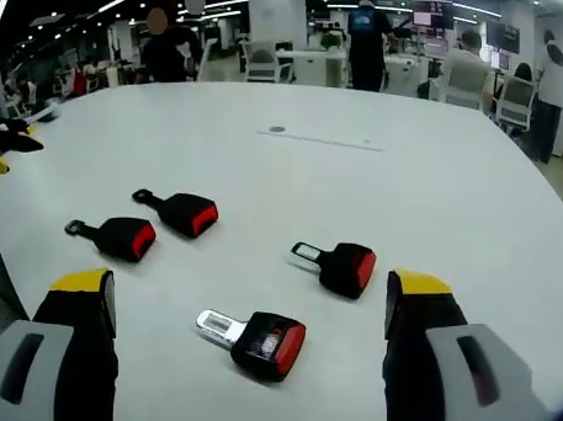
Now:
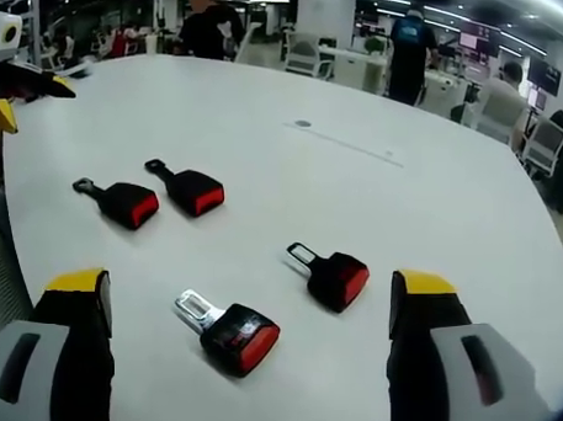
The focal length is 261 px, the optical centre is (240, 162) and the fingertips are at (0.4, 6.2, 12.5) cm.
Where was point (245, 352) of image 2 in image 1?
[279, 356]
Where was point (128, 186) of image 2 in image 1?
[121, 220]
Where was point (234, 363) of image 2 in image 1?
[271, 369]
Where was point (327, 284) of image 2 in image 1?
[338, 275]
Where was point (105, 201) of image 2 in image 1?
[101, 239]
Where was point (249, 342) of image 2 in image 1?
[280, 346]
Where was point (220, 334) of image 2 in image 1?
[251, 345]
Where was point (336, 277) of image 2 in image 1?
[348, 264]
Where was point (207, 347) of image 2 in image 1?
[239, 360]
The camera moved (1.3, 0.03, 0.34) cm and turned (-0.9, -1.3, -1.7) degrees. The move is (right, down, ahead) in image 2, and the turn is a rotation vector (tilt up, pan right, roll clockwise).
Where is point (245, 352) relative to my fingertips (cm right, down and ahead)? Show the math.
Same point in image 1: (279, 356)
Lens distortion: too large to triangulate
Depth ~ 15.0 cm
Right of the camera ~ 0.4 cm
Down from the camera ~ 13.6 cm
From the fingertips = (right, down, depth) - fingertips = (0.4, 13.6, 15.0) - (0.4, 6.2, 12.5) = (0.0, 7.4, 2.5) cm
Would the fingertips close on that exact spot? no
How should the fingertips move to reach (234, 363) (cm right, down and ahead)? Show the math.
Same point in image 1: (271, 369)
Lens distortion: too large to triangulate
Depth ~ 14.7 cm
Right of the camera ~ -0.4 cm
Down from the camera ~ 14.5 cm
From the fingertips = (right, down, depth) - fingertips = (-0.4, 14.5, 14.7) - (0.4, 6.2, 12.5) = (-0.8, 8.3, 2.2) cm
Would the fingertips close on that exact spot? no
